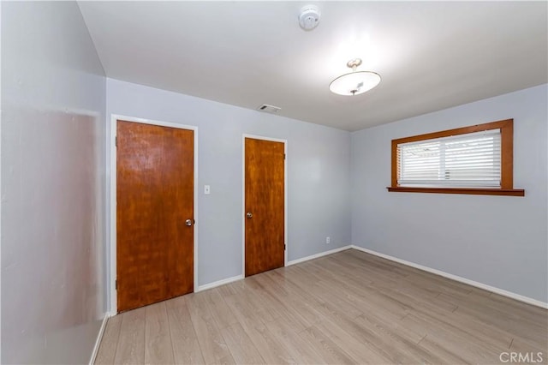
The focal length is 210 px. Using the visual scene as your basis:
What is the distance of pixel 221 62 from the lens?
6.23ft

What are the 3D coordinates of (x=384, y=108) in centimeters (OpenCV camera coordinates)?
(160, -107, 304)

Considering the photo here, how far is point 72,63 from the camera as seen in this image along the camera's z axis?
1253mm

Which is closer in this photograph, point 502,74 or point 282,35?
point 282,35

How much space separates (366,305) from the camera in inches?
93.3

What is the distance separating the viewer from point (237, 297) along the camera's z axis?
252cm

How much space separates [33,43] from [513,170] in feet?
13.8

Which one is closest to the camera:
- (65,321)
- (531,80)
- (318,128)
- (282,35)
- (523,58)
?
(65,321)

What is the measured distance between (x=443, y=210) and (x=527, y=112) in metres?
1.45

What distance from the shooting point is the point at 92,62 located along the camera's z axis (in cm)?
164

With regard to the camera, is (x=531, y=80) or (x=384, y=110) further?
(x=384, y=110)

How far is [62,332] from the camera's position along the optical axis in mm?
1067

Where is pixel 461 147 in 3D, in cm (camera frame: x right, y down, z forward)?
(263, -49, 295)

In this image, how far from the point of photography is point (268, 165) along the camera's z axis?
3260 millimetres

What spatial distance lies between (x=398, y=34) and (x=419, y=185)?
2.62m

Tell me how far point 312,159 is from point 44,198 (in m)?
3.41

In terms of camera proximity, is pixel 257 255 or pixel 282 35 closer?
pixel 282 35

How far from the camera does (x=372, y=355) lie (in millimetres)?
1697

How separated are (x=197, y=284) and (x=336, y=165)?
3165 millimetres

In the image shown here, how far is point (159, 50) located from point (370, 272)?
3.76 metres

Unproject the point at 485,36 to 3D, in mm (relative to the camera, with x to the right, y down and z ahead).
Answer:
(1559, -1079, 1555)

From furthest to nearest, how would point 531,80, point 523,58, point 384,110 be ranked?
point 384,110, point 531,80, point 523,58

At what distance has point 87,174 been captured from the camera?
1536 mm
